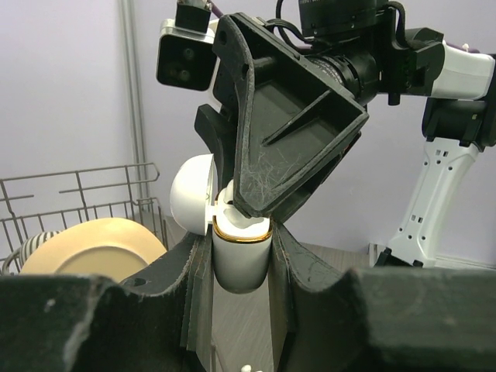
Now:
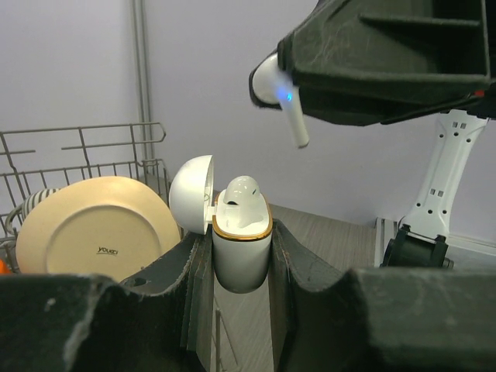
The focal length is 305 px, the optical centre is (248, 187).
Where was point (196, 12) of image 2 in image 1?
hidden
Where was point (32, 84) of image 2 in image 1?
[32, 133]
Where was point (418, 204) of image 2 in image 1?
[401, 230]
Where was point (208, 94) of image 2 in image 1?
hidden
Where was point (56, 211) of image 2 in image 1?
[55, 255]
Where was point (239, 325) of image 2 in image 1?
[236, 360]
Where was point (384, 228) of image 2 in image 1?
[377, 253]
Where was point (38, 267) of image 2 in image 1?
hidden
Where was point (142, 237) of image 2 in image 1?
hidden
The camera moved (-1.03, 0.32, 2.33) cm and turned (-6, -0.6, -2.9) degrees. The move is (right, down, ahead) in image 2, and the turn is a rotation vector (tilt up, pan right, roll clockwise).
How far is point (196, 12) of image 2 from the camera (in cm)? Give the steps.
In image 1: hidden, so can't triangulate
Estimated depth ~ 76.9 cm
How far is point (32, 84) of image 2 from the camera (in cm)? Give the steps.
In image 1: (32, 133)
Lens distortion: small
Without the rotation = (32, 133) rotated by (6, 0.6, 2.9) degrees = (35, 89)
Disparity in y = 89 - 84 = 5 px, too small to triangulate
Estimated depth ~ 63.3 cm
